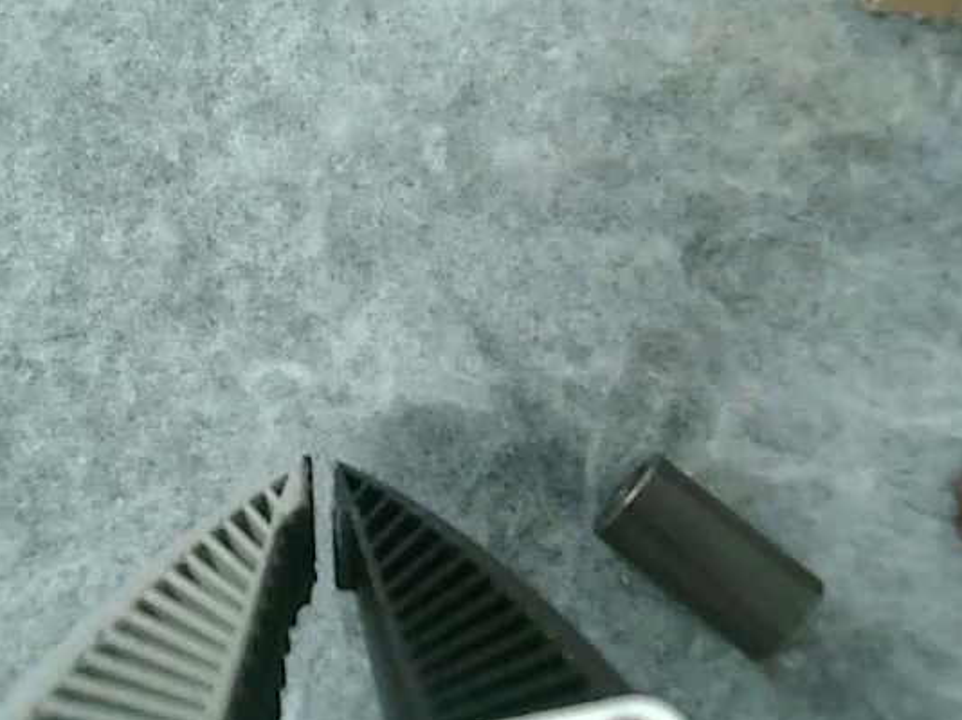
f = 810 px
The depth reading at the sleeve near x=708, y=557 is 126 mm.
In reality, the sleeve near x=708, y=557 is 16 mm wide.
